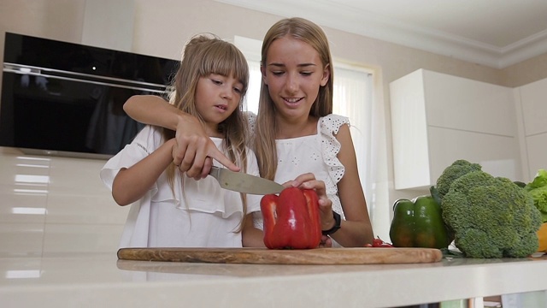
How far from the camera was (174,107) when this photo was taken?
3.12 feet

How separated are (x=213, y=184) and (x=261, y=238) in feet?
0.54

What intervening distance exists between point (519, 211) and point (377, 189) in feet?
8.24

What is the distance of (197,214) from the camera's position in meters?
1.01

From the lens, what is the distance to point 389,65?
3.33 m

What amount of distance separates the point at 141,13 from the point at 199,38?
5.22 ft

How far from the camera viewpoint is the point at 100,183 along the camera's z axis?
227 cm

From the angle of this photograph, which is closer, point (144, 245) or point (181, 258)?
point (181, 258)

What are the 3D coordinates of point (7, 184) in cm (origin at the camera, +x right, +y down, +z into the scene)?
(-124, 14, 214)

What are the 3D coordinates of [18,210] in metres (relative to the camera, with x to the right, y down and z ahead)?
(-1.19, 0.26, 2.14)

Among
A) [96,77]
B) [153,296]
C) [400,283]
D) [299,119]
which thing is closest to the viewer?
[153,296]

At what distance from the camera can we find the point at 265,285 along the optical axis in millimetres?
319

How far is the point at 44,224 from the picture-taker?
85.2 inches

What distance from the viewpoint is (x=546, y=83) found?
3033 mm

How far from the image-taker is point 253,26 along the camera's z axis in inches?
114

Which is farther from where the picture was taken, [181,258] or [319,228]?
[319,228]

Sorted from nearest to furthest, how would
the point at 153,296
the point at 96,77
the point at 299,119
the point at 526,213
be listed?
the point at 153,296 → the point at 526,213 → the point at 299,119 → the point at 96,77

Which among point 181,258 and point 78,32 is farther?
point 78,32

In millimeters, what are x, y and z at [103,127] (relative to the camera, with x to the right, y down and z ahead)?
(-758, -120, 2047)

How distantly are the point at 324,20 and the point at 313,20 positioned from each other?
0.08 meters

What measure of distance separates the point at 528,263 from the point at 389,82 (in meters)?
2.95

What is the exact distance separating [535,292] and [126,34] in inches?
83.1

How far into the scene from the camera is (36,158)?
2186mm
